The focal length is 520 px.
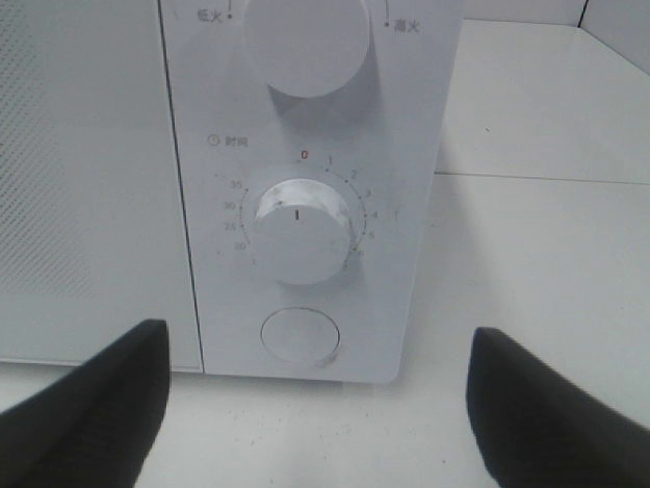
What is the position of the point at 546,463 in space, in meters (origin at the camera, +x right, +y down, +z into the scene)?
(0.038, 0.037, 0.091)

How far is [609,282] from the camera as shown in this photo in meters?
0.344

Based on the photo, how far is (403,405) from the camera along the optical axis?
0.262 meters

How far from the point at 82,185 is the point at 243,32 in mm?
94

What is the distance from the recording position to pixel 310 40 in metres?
0.147

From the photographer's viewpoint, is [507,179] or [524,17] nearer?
[507,179]

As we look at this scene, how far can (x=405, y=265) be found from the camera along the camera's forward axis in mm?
213

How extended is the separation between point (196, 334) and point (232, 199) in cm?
7.5

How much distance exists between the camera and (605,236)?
38.9 cm

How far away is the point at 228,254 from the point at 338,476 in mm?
108

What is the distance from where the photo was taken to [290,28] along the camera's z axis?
146mm

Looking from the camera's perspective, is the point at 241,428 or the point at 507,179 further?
the point at 507,179

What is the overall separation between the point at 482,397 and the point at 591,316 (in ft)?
0.781

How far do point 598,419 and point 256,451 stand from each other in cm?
18.5

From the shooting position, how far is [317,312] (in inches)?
9.00

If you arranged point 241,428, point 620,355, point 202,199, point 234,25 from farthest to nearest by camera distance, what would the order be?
point 620,355
point 241,428
point 202,199
point 234,25

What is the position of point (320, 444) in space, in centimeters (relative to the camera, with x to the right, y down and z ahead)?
(-0.2, 9.2, 24.4)

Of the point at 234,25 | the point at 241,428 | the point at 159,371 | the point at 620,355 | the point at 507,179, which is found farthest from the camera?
the point at 507,179

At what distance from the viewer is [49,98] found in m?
0.178

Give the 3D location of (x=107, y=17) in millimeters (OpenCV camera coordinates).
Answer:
(-68, -71, 162)

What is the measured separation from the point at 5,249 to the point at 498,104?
0.536m

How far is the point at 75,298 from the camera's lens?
0.230 metres

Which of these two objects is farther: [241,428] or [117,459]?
[241,428]
